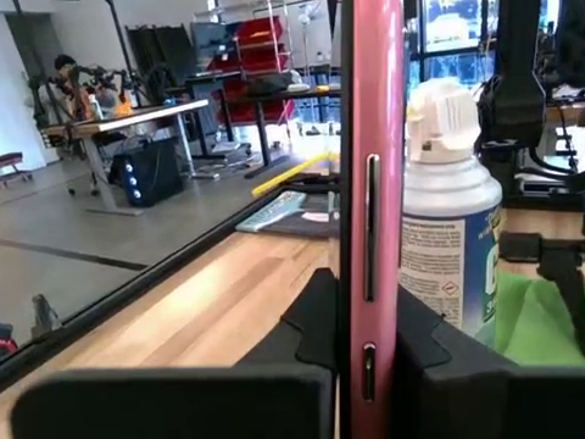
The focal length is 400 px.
depth to pixel 67,167: 553.6 cm
pixel 291,98 camera distance: 364.2 cm
closer to viewer pixel 471,140 vs pixel 497,148: Pixel 471,140
farther from viewpoint pixel 336,342 vs pixel 295,33: Pixel 295,33
real distance pixel 295,33 to pixel 471,140: 505.8 cm
pixel 321,244 camera depth: 54.8 cm
